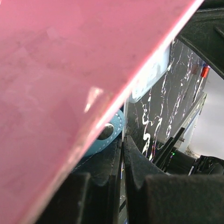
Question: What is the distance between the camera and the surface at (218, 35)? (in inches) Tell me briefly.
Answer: Roughly 6.1in from the viewpoint.

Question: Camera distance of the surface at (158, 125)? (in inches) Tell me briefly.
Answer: 13.1in, roughly.

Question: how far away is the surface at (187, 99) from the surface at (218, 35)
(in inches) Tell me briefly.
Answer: Roughly 12.4in.

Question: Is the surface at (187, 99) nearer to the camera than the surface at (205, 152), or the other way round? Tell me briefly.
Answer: Looks like the surface at (187, 99).

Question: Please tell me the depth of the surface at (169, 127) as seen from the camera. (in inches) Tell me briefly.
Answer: The depth is 16.0in.

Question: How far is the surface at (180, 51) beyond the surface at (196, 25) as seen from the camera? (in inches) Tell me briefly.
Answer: The gap is 4.9in.

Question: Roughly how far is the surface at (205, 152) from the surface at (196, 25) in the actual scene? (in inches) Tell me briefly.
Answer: Estimated: 28.8in.

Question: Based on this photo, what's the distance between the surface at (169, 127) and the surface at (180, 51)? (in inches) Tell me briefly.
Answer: About 6.8in apart.

